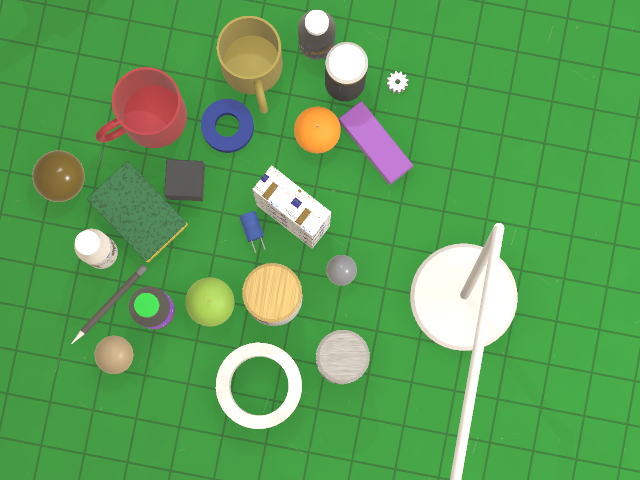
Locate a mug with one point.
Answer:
[250, 56]

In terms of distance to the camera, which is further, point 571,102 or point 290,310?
point 571,102

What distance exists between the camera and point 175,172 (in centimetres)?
216.7

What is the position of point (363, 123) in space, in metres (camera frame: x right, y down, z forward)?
(0.057, -0.152, 2.196)

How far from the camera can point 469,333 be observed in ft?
7.147

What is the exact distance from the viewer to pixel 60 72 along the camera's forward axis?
87.65 inches

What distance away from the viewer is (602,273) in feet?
7.233

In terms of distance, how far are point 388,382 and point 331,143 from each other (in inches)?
12.55

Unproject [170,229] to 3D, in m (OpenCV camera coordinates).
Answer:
(-0.193, -0.014, 2.180)

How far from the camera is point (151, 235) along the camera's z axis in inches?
85.79

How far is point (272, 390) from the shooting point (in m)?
2.188

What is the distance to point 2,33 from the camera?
223.1 cm

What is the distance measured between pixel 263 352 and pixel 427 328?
215 mm

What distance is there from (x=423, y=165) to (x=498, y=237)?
1.175 feet

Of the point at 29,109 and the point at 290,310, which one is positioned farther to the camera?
the point at 29,109

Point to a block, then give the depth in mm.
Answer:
[184,180], 2166 mm

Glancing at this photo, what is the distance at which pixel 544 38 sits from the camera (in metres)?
2.234

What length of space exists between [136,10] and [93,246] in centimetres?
35.7
